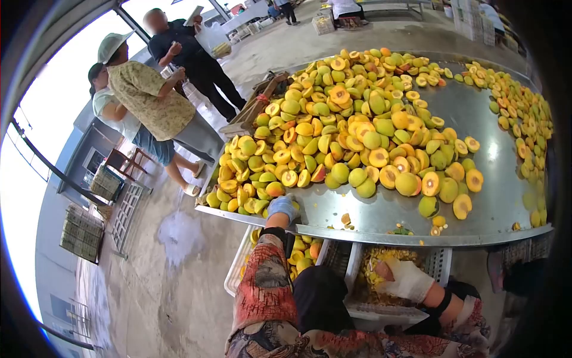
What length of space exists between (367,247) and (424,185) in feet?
1.484

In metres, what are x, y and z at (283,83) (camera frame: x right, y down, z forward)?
(0.017, -0.416, 0.710)

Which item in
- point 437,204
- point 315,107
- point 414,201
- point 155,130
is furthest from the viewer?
point 155,130

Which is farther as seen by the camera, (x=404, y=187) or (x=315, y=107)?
(x=315, y=107)

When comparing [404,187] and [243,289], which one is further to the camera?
[404,187]

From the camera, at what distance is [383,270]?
295mm

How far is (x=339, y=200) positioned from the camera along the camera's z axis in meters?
0.527

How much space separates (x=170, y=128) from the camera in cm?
86.5

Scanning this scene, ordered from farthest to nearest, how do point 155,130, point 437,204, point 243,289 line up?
1. point 155,130
2. point 437,204
3. point 243,289

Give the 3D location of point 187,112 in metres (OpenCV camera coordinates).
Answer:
(-0.525, -0.391, 0.901)

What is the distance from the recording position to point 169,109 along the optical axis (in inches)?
31.65

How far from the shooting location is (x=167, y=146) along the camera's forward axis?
4.243 feet

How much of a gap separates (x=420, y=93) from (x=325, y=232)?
29.52 inches

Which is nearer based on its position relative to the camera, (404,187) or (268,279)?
(268,279)

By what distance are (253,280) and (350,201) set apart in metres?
0.353

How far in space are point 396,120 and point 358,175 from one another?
0.709 feet

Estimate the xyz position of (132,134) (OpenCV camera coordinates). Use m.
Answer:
(-1.168, -0.363, 1.078)

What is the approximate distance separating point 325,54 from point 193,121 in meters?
2.047

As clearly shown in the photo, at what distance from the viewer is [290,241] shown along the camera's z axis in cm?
45.2

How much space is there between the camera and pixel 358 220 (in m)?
0.466

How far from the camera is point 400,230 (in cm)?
38.7

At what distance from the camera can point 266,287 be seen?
10.97 inches

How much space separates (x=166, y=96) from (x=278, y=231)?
0.911 meters
